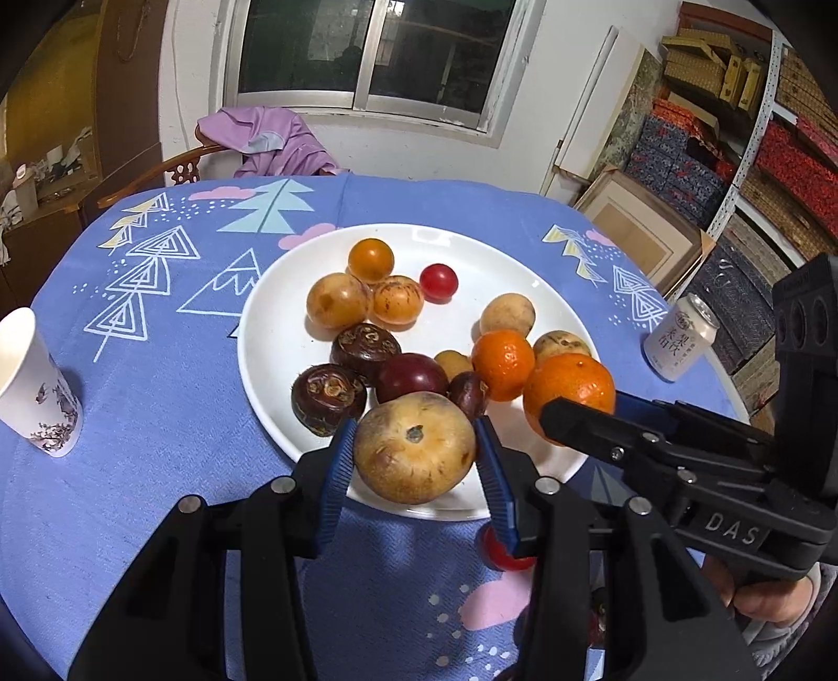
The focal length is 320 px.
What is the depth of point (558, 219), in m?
0.48
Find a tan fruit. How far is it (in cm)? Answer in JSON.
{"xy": [414, 450], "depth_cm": 10.2}
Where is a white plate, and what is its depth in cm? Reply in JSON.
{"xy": [277, 343], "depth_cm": 19.7}
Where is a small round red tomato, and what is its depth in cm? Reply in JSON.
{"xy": [438, 279], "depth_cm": 25.5}
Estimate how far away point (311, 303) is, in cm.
19.4
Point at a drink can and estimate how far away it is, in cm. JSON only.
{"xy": [687, 329], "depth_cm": 24.3}
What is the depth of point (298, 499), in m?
0.07
